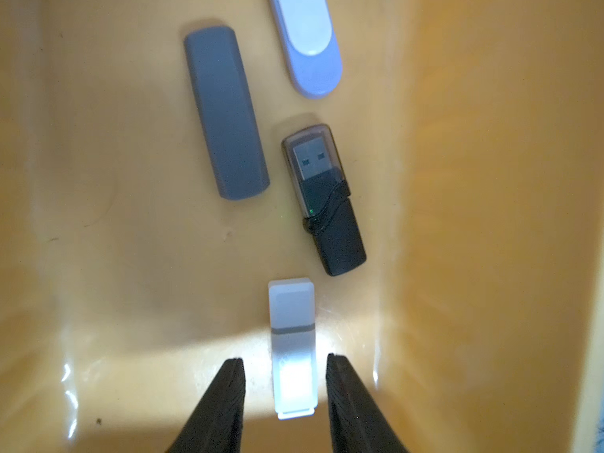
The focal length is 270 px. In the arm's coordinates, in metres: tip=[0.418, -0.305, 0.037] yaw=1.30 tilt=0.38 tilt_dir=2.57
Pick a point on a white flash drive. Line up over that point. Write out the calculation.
White flash drive: at (291, 319)
Spot straight below the gripper: (276, 343)
Error right in the image ≈ 0.007 m
Error up in the image ≈ 0.010 m
Image right, in the arm's axes = (cos(yaw), sin(yaw)) = (cos(1.30), sin(1.30)) = (0.267, 0.964)
Image up, in the arm's axes = (-sin(yaw), cos(yaw)) = (-0.964, 0.267)
Move = error right * image right + error up * image up = 0.007 * (0.267, 0.964) + 0.010 * (-0.964, 0.267) = (-0.008, 0.009) m
Goal = tip + move = (0.418, -0.305) + (-0.008, 0.009) = (0.410, -0.296) m
Length of the move = sqrt((-0.008)^2 + 0.009^2) = 0.012 m
Lined up already (within 0.02 m)? 0.012 < 0.02, so yes
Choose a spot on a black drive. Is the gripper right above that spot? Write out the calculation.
Black drive: at (333, 220)
Spot straight below the gripper: (276, 343)
Error right in the image ≈ 0.022 m
Error up in the image ≈ 0.049 m
Image right, in the arm's axes = (cos(yaw), sin(yaw)) = (cos(1.30), sin(1.30)) = (0.267, 0.964)
Image up, in the arm's axes = (-sin(yaw), cos(yaw)) = (-0.964, 0.267)
Move = error right * image right + error up * image up = 0.022 * (0.267, 0.964) + 0.049 * (-0.964, 0.267) = (-0.041, 0.034) m
Goal = tip + move = (0.418, -0.305) + (-0.041, 0.034) = (0.377, -0.271) m
Length of the move = sqrt((-0.041)^2 + 0.034^2) = 0.053 m
Lined up (within 0.02 m)? 0.053 >= 0.02, so no
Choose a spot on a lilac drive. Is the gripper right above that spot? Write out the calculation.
Lilac drive: at (307, 39)
Spot straight below the gripper: (276, 343)
Error right in the image ≈ 0.012 m
Error up in the image ≈ 0.108 m
Image right, in the arm's axes = (cos(yaw), sin(yaw)) = (cos(1.30), sin(1.30)) = (0.267, 0.964)
Image up, in the arm's axes = (-sin(yaw), cos(yaw)) = (-0.964, 0.267)
Move = error right * image right + error up * image up = 0.012 * (0.267, 0.964) + 0.108 * (-0.964, 0.267) = (-0.101, 0.040) m
Goal = tip + move = (0.418, -0.305) + (-0.101, 0.040) = (0.317, -0.265) m
Length of the move = sqrt((-0.101)^2 + 0.040^2) = 0.109 m
Lined up (within 0.02 m)? 0.109 >= 0.02, so no
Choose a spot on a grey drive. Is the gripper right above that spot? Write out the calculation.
Grey drive: at (224, 113)
Spot straight below the gripper: (276, 343)
Error right in the image ≈ -0.018 m
Error up in the image ≈ 0.084 m
Image right, in the arm's axes = (cos(yaw), sin(yaw)) = (cos(1.30), sin(1.30)) = (0.267, 0.964)
Image up, in the arm's axes = (-sin(yaw), cos(yaw)) = (-0.964, 0.267)
Move = error right * image right + error up * image up = -0.018 * (0.267, 0.964) + 0.084 * (-0.964, 0.267) = (-0.086, 0.005) m
Goal = tip + move = (0.418, -0.305) + (-0.086, 0.005) = (0.332, -0.300) m
Length of the move = sqrt((-0.086)^2 + 0.005^2) = 0.086 m
Lined up (within 0.02 m)? 0.086 >= 0.02, so no
